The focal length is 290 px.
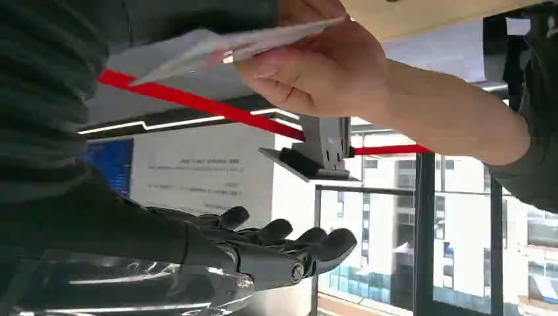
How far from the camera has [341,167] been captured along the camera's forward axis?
1319 millimetres

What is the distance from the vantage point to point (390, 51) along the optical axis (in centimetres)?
219.8

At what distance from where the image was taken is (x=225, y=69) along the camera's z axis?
2734 millimetres

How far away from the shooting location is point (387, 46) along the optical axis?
2.124 metres

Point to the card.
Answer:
(224, 43)

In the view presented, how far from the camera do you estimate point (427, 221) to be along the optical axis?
3.020 m

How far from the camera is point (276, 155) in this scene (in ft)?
4.066

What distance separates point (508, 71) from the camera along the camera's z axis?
2.920ft

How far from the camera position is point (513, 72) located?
2.934 feet
